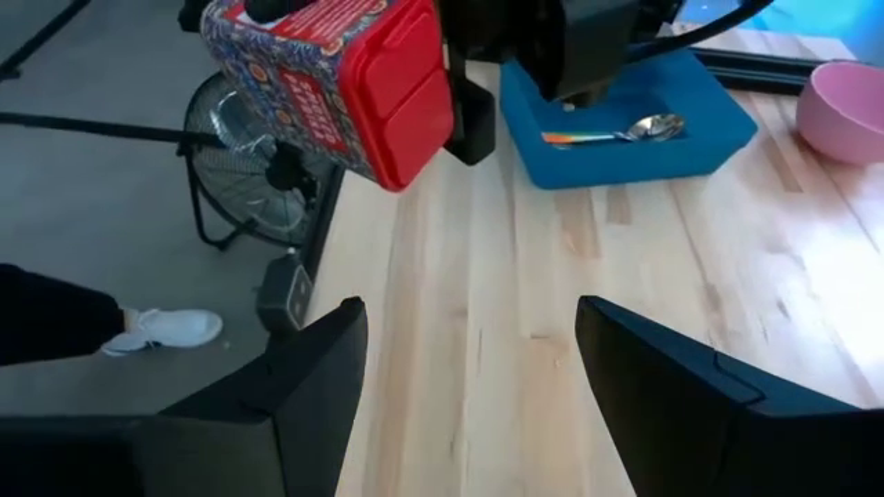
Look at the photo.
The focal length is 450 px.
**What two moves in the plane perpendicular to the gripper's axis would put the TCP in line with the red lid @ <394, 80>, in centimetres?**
2.6 cm left, 5.5 cm up

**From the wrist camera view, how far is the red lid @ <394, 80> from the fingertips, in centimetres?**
9.2 cm

